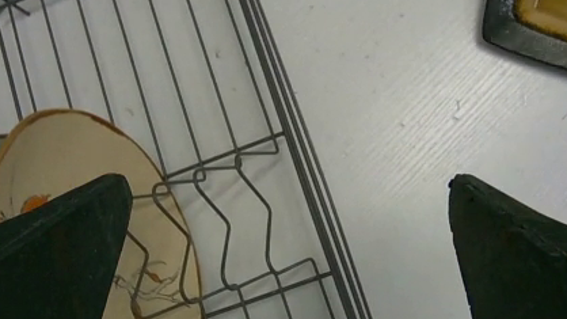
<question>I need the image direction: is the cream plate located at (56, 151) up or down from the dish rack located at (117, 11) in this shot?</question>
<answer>down</answer>
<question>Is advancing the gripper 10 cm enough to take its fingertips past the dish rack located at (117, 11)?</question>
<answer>no</answer>
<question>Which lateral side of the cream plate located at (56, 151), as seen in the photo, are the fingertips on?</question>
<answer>right</answer>
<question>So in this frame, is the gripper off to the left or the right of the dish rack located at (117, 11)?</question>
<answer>right</answer>
